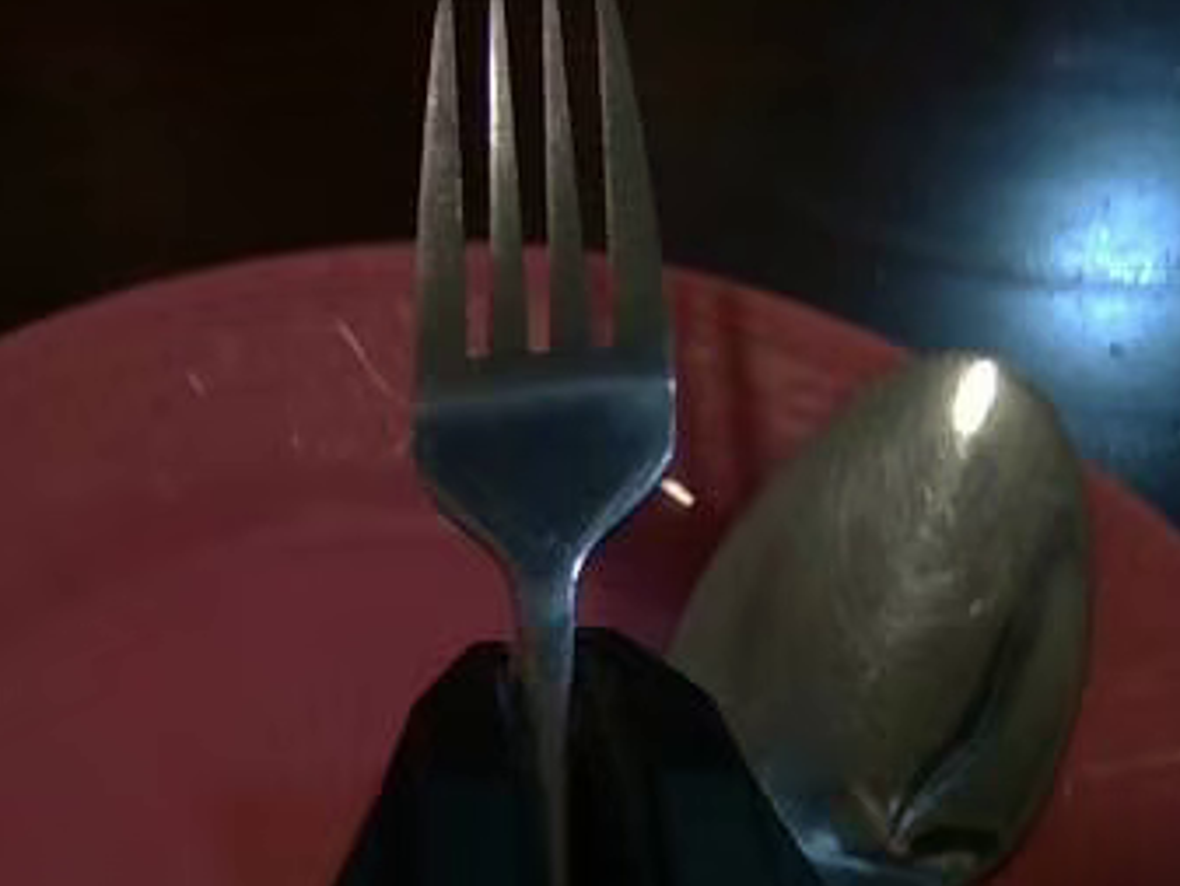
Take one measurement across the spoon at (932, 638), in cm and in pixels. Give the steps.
Actual size ≈ 3.9 cm
Opposite edges: (801, 445), (1046, 804)
Size in pixels = √((1046 − 801)² + (804 − 445)²) = 435 px
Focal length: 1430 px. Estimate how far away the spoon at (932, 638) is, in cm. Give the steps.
Distance = focal length × actual size / size in pixels = 1430 × 3.9 / 435 = 12.8 cm
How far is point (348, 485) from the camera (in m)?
0.16
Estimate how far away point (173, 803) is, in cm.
15.0
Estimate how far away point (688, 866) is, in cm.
7.5
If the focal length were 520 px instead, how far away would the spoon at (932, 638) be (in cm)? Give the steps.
Distance = focal length × actual size / size in pixels = 520 × 3.9 / 435 = 4.7 cm
